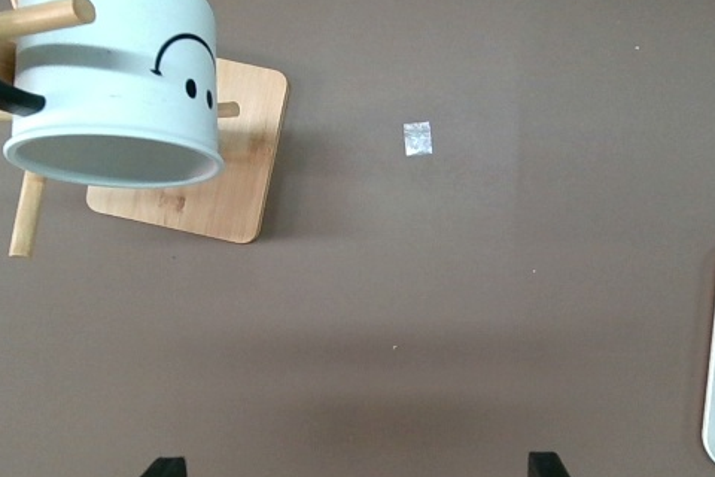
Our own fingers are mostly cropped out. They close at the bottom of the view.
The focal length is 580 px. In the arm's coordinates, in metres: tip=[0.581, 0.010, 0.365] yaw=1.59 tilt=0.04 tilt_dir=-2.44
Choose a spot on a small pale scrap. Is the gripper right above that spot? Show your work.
Small pale scrap: pixel (417, 139)
Where the gripper would land: (397, 293)
Gap right in the image ≈ 0.021 m
Gap up in the image ≈ 0.141 m
Image right, in the arm's axes = (cos(yaw), sin(yaw)) = (cos(1.59), sin(1.59)) = (-0.019, 1.000)
Image up, in the arm's axes = (-sin(yaw), cos(yaw)) = (-1.000, -0.019)
Move = gap right × image right + gap up × image up = 0.021 × (-0.019, 1.000) + 0.141 × (-1.000, -0.019) = (-0.141, 0.018) m
Target = tip + move = (0.581, 0.010) + (-0.141, 0.018) = (0.440, 0.028) m
Length of the move = √((-0.141)² + 0.018²) = 0.142 m
Lined up (within 0.02 m)? 0.142 ≥ 0.02, so no
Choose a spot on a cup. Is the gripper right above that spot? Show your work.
Cup: pixel (110, 100)
Where the gripper would land: (397, 293)
Gap right in the image ≈ -0.110 m
Gap up in the image ≈ 0.122 m
Image right, in the arm's axes = (cos(yaw), sin(yaw)) = (cos(1.59), sin(1.59)) = (-0.019, 1.000)
Image up, in the arm's axes = (-sin(yaw), cos(yaw)) = (-1.000, -0.019)
Move = gap right × image right + gap up × image up = -0.110 × (-0.019, 1.000) + 0.122 × (-1.000, -0.019) = (-0.120, -0.112) m
Target = tip + move = (0.581, 0.010) + (-0.120, -0.112) = (0.461, -0.102) m
Length of the move = √((-0.120)² + (-0.112)²) = 0.164 m
Lined up (within 0.02 m)? 0.164 ≥ 0.02, so no
